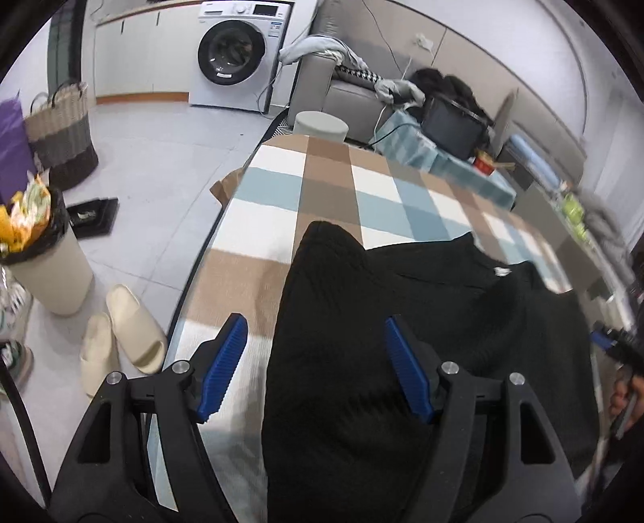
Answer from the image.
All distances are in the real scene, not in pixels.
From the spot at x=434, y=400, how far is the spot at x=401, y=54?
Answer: 284.2 cm
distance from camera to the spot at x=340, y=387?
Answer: 14.8 cm
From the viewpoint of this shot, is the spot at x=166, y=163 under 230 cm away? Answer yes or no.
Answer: yes
